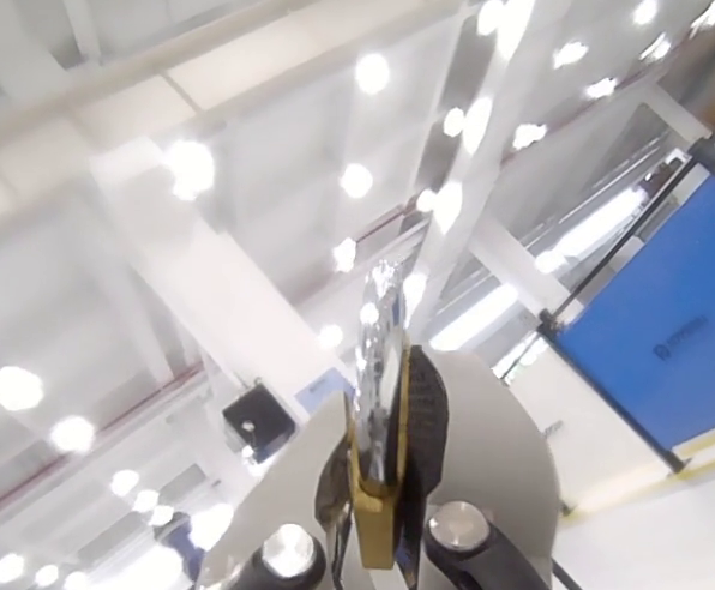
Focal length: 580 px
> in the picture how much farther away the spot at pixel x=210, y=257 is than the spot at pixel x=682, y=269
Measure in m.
With the spot at pixel x=682, y=269 set to zero depth, the spot at pixel x=210, y=257 sits at 1.56 m.
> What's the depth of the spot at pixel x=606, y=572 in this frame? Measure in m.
The depth of the spot at pixel x=606, y=572 is 2.66 m.
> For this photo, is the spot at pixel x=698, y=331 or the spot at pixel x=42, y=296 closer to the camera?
Of the spot at pixel x=698, y=331 and the spot at pixel x=42, y=296, nearest the camera position is the spot at pixel x=698, y=331.
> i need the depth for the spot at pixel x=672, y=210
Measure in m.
The camera sees the spot at pixel x=672, y=210 at a depth of 2.46 m.
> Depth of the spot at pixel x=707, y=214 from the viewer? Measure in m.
From the viewpoint of this photo, the spot at pixel x=707, y=214 is 2.34 m away.
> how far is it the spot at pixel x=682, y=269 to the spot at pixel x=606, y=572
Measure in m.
Taking depth into account, the spot at pixel x=682, y=269 and the spot at pixel x=606, y=572 are 1.53 m apart.
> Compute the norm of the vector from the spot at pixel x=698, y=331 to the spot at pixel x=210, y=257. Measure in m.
In the real scene, the spot at pixel x=698, y=331 and the spot at pixel x=210, y=257 are separated by 3.03 m, point to point.
